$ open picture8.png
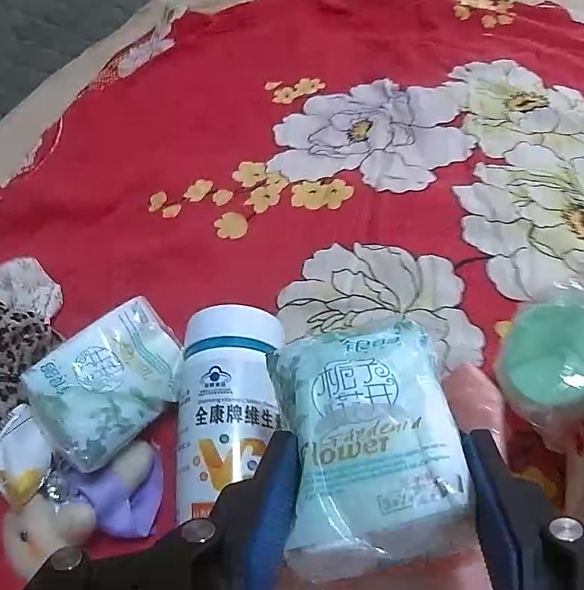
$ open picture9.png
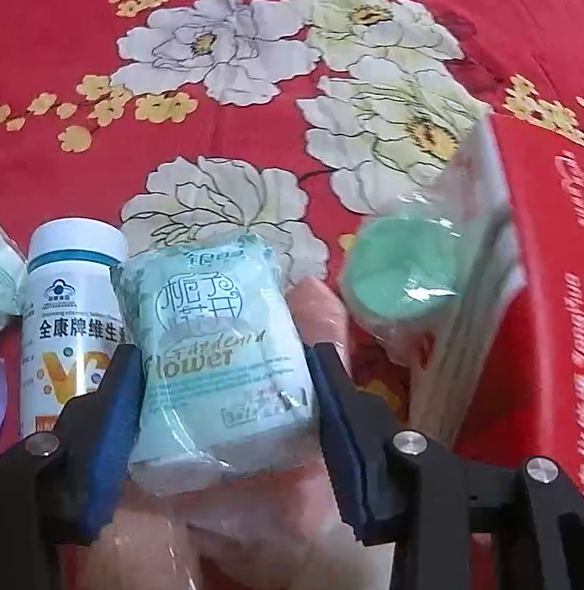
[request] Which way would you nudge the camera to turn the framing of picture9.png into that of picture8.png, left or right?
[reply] left
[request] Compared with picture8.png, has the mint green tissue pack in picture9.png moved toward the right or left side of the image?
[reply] left
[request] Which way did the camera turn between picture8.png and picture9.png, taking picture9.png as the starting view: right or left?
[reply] left
